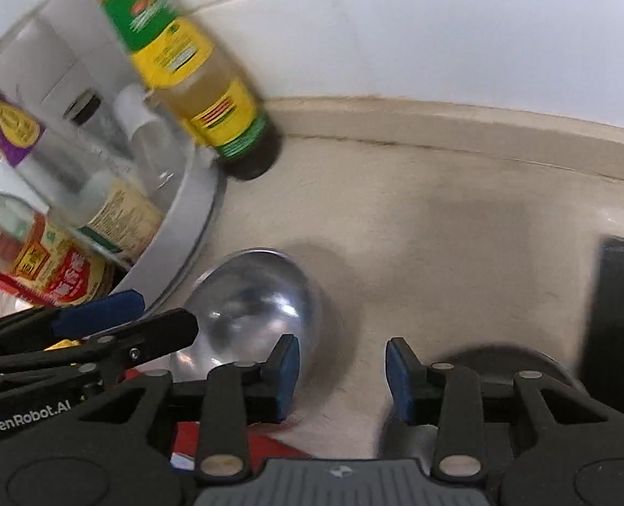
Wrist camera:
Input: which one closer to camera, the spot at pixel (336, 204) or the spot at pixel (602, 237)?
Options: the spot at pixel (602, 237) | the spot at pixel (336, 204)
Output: the spot at pixel (602, 237)
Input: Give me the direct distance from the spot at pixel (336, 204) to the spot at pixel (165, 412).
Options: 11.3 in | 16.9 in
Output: 11.3 in
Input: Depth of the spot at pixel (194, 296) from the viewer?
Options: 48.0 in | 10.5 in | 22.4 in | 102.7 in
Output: 10.5 in
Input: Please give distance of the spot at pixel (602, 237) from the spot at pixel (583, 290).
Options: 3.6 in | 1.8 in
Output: 1.8 in
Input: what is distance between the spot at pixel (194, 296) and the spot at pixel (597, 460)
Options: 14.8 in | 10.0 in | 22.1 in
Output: 10.0 in
